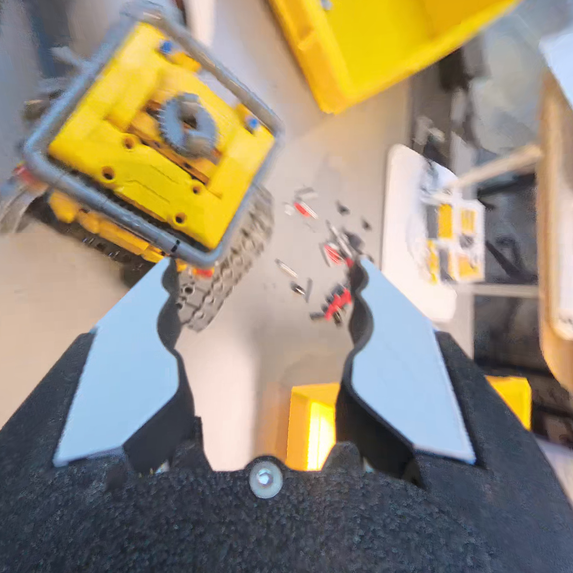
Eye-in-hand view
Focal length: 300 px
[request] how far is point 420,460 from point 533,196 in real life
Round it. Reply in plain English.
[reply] About 125 in.
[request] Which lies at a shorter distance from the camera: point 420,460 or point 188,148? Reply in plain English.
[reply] Point 420,460 is closest.
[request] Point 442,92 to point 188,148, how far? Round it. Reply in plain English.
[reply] Looks like 19 in.
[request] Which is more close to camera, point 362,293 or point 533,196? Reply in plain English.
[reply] It's point 362,293.
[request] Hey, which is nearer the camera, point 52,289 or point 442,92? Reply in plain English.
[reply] Should be point 52,289.
